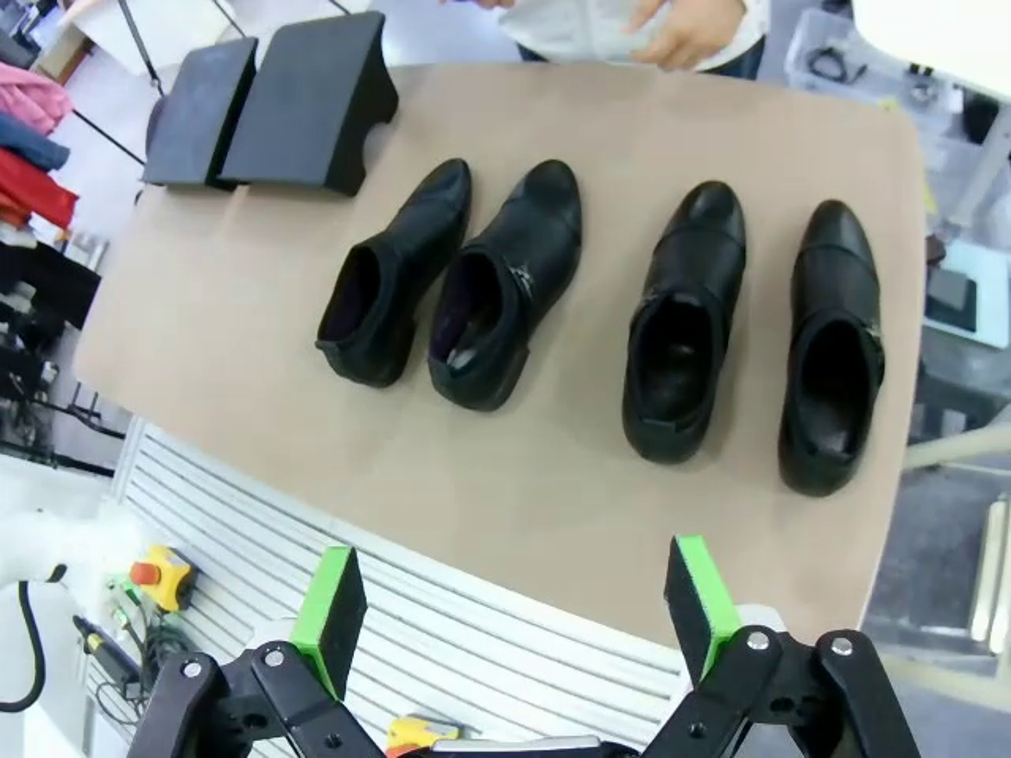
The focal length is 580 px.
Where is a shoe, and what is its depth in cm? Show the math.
Position in the image: (683, 319)
Edge pixels: (637, 310), (728, 331)
Size in pixels = √((728 - 637)² + (331 - 310)²) = 93 px
Physical size ≈ 7.1 cm
Depth = focal length · physical size / size in pixels = 580 · 7.1 / 93 = 44.3 cm
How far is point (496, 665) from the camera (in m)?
0.61
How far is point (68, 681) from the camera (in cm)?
77.6
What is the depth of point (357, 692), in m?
0.65
